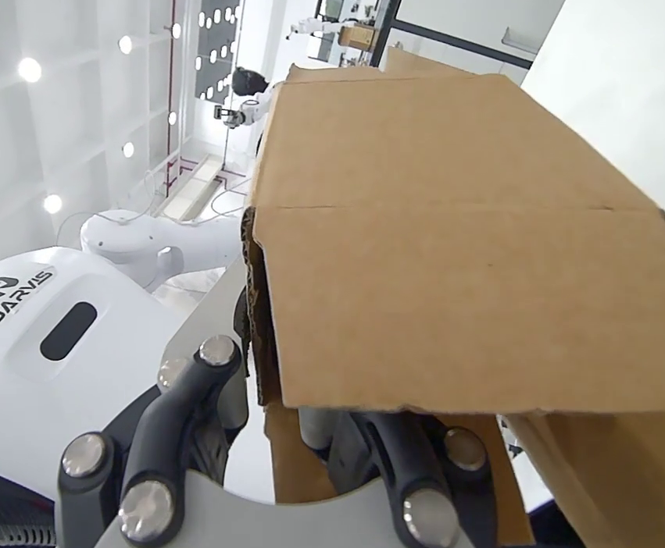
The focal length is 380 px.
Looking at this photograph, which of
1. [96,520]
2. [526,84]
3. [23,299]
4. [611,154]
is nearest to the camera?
[96,520]

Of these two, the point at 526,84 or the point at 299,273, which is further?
the point at 526,84

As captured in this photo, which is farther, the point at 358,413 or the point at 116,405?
the point at 116,405

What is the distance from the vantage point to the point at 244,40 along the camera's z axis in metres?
5.919

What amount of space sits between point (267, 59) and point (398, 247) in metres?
6.995

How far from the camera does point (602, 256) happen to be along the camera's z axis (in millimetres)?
94

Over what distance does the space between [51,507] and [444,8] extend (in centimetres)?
105.8

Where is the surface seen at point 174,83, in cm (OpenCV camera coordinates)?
(-265.2, -317.9, 593.9)

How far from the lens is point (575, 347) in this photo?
0.262 feet

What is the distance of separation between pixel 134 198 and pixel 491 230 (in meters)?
6.491

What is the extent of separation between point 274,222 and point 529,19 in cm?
99.9

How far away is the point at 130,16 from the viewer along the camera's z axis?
14.881 ft

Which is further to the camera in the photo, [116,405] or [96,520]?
[116,405]

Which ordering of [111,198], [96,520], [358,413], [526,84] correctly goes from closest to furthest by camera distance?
1. [96,520]
2. [358,413]
3. [526,84]
4. [111,198]

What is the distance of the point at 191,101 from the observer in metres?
6.255

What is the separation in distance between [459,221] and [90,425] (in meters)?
0.345

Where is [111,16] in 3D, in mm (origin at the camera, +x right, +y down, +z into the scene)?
(-2748, -3196, 4240)

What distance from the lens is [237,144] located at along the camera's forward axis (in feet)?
22.048

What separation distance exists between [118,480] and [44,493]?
314mm

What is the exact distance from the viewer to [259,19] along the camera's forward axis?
19.080ft

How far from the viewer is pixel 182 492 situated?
6.0 cm

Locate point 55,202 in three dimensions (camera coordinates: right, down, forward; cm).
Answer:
(-333.7, -84.3, 418.4)

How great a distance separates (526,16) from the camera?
0.804 meters
